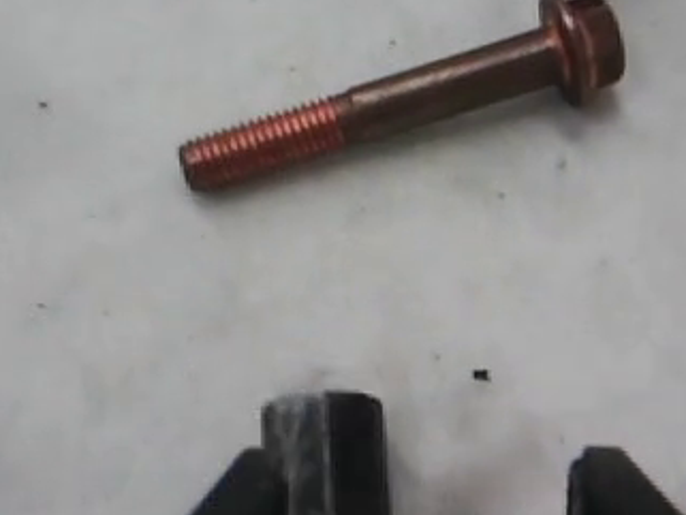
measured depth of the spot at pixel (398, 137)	171 millimetres
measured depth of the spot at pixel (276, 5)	181 millimetres
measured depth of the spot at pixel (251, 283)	165 millimetres
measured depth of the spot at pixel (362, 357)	160 millimetres
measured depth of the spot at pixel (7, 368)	163 millimetres
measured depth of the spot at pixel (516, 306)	161 millimetres
